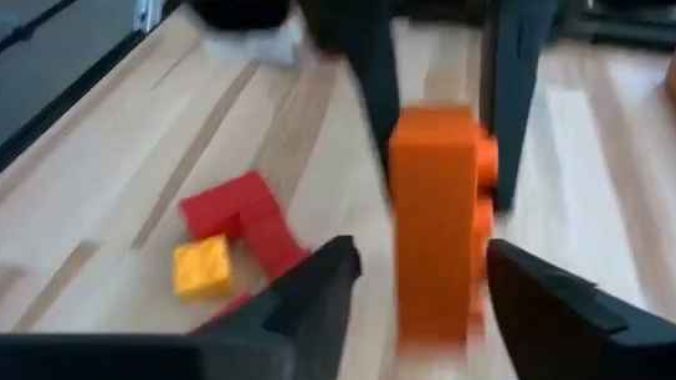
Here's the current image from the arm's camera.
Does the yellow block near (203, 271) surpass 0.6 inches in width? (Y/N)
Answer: Y
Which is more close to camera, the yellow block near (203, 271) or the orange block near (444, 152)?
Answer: It looks like the orange block is nearer.
